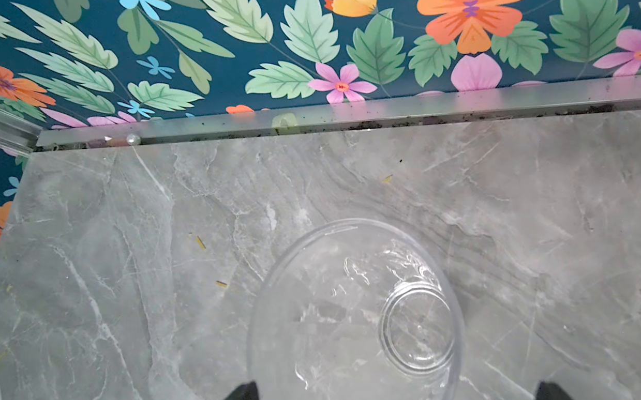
> How far back from the lens is the surface at (151, 291)? In inches, please. Format: JSON
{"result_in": 14.6}
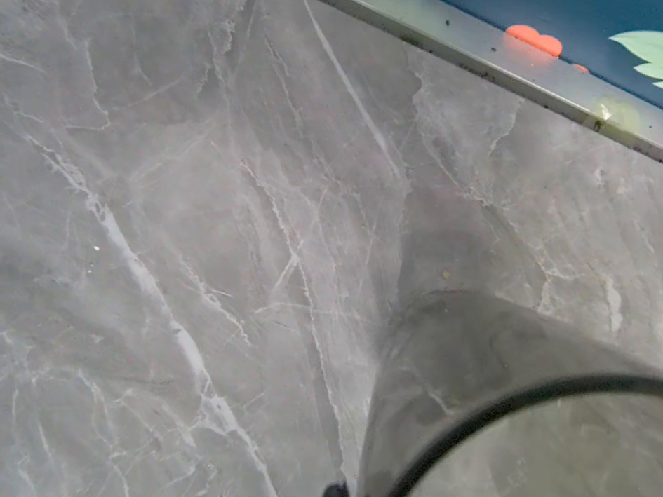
> How far back from the lens is the surface at (155, 348)? In inches, please. Format: JSON
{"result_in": 8.2}
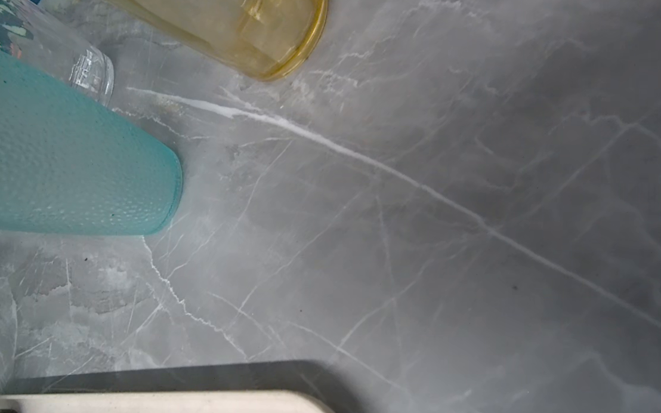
> How far back from the lens is the surface at (646, 104)? In inches, please. Format: JSON
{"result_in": 5.8}
